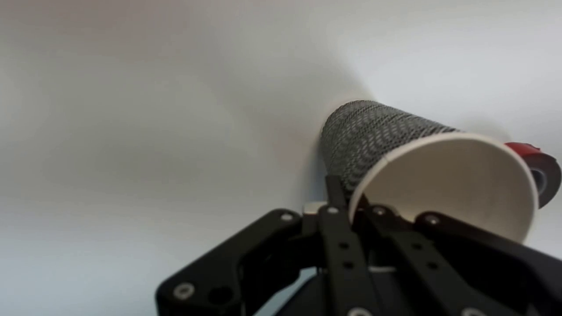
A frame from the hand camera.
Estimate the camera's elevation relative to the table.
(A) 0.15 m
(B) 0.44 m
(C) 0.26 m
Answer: (C) 0.26 m
